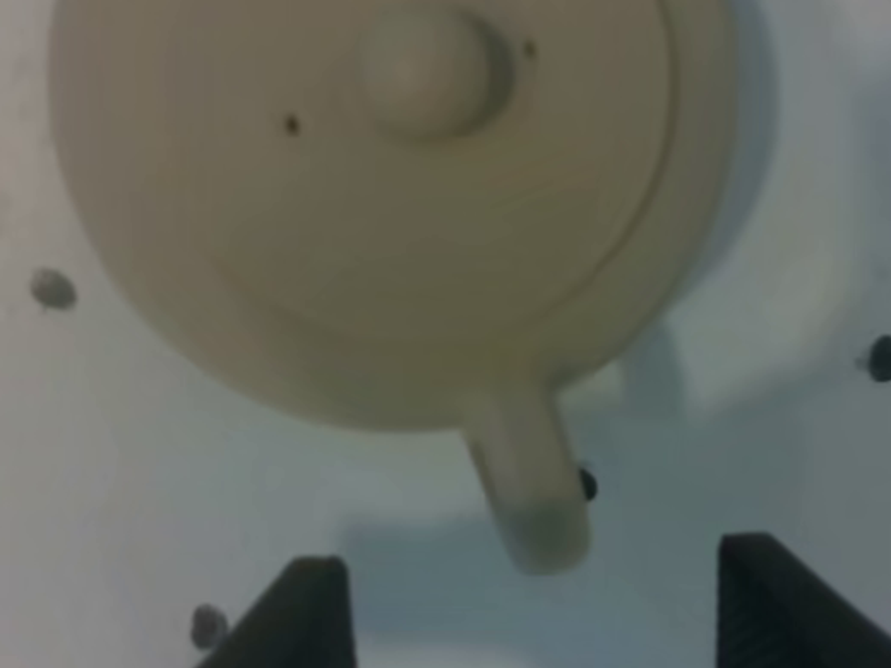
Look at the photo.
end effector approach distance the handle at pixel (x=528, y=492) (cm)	1.3
